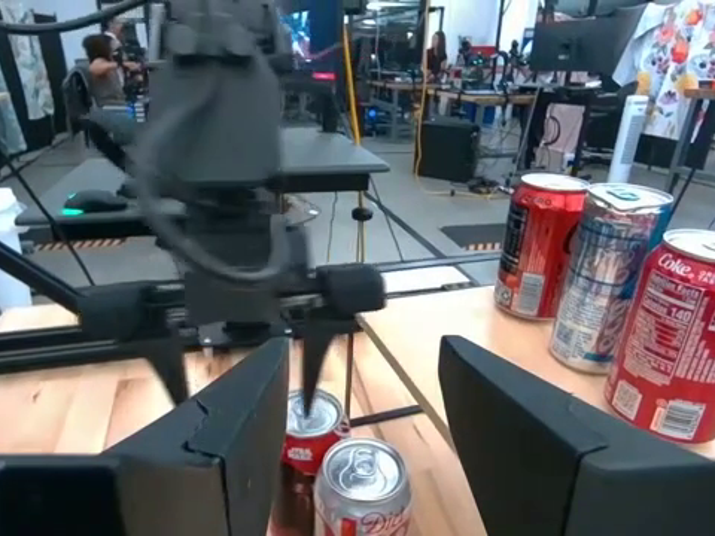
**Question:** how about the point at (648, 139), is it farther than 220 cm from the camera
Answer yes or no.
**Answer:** yes

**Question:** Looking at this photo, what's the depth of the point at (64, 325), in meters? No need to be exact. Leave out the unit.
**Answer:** 0.62

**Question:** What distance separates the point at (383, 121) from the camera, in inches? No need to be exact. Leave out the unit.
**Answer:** 218

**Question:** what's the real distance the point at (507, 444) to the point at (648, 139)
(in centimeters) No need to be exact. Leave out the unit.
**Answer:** 575

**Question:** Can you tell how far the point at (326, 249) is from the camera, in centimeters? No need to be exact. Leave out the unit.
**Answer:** 293

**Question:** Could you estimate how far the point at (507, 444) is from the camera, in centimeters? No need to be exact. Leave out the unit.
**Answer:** 8

